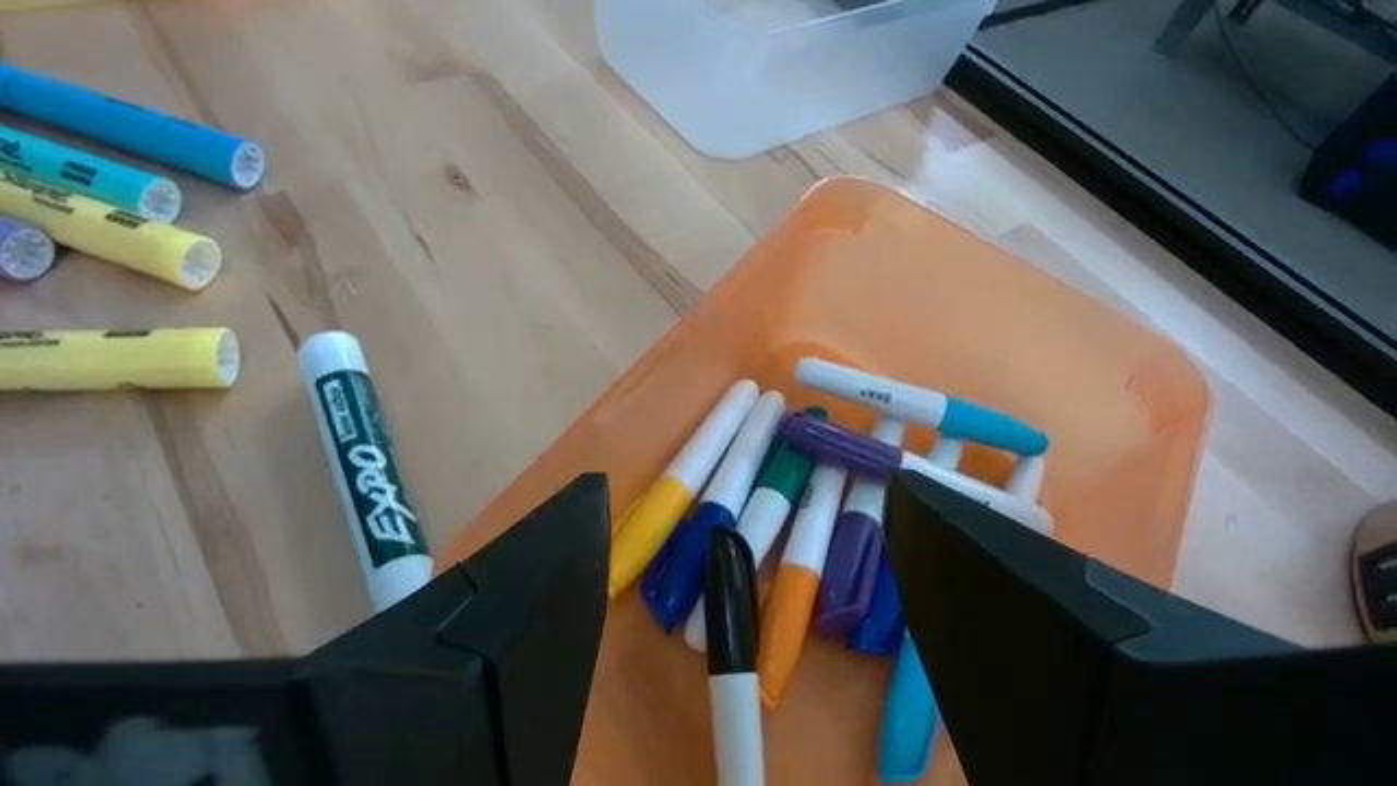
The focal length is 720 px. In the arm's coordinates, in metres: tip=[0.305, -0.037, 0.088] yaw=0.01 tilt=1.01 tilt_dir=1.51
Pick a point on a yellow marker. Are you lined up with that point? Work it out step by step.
Yellow marker: at (171, 359)
Where the gripper would land if lowered straight down: (700, 680)
Gap right in the picture ≈ -0.158 m
Gap up in the picture ≈ 0.083 m
Picture right, in the arm's axes = (cos(yaw), sin(yaw)) = (cos(0.01), sin(0.01)) = (1.000, 0.010)
Picture up, in the arm's axes = (-sin(yaw), cos(yaw)) = (-0.010, 1.000)
Move = gap right * picture right + gap up * picture up = -0.158 * (1.000, 0.010) + 0.083 * (-0.010, 1.000) = (-0.159, 0.081) m
Target = tip + move = (0.305, -0.037) + (-0.159, 0.081) = (0.146, 0.044) m
Distance to move = sqrt((-0.159)^2 + 0.081^2) = 0.178 m
Lined up (within 0.02 m)? 0.178 >= 0.02, so no
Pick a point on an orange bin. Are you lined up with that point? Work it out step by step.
Orange bin: at (869, 287)
Where the gripper would land if lowered straight down: (700, 680)
Gap right in the picture ≈ 0.057 m
Gap up in the picture ≈ 0.127 m
Picture right, in the arm's axes = (cos(yaw), sin(yaw)) = (cos(0.01), sin(0.01)) = (1.000, 0.010)
Picture up, in the arm's axes = (-sin(yaw), cos(yaw)) = (-0.010, 1.000)
Move = gap right * picture right + gap up * picture up = 0.057 * (1.000, 0.010) + 0.127 * (-0.010, 1.000) = (0.056, 0.128) m
Target = tip + move = (0.305, -0.037) + (0.056, 0.128) = (0.361, 0.091) m
Distance to move = sqrt(0.056^2 + 0.128^2) = 0.140 m
Lined up (within 0.02 m)? 0.140 >= 0.02, so no
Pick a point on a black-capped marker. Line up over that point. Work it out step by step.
Black-capped marker: at (730, 588)
Where the gripper would land if lowered straight down: (700, 680)
Gap right in the picture ≈ 0.007 m
Gap up in the picture ≈ 0.020 m
Picture right, in the arm's axes = (cos(yaw), sin(yaw)) = (cos(0.01), sin(0.01)) = (1.000, 0.010)
Picture up, in the arm's axes = (-sin(yaw), cos(yaw)) = (-0.010, 1.000)
Move = gap right * picture right + gap up * picture up = 0.007 * (1.000, 0.010) + 0.020 * (-0.010, 1.000) = (0.007, 0.020) m
Target = tip + move = (0.305, -0.037) + (0.007, 0.020) = (0.312, -0.017) m
Distance to move = sqrt(0.007^2 + 0.020^2) = 0.021 m
Lined up before moving (within 0.02 m)? 0.021 >= 0.02, so no
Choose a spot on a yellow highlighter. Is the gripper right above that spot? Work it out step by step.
Yellow highlighter: at (642, 531)
Where the gripper would land if lowered straight down: (700, 680)
Gap right in the picture ≈ -0.017 m
Gap up in the picture ≈ 0.039 m
Picture right, in the arm's axes = (cos(yaw), sin(yaw)) = (cos(0.01), sin(0.01)) = (1.000, 0.010)
Picture up, in the arm's axes = (-sin(yaw), cos(yaw)) = (-0.010, 1.000)
Move = gap right * picture right + gap up * picture up = -0.017 * (1.000, 0.010) + 0.039 * (-0.010, 1.000) = (-0.017, 0.039) m
Target = tip + move = (0.305, -0.037) + (-0.017, 0.039) = (0.288, 0.002) m
Distance to move = sqrt((-0.017)^2 + 0.039^2) = 0.043 m
Lined up (within 0.02 m)? 0.043 >= 0.02, so no
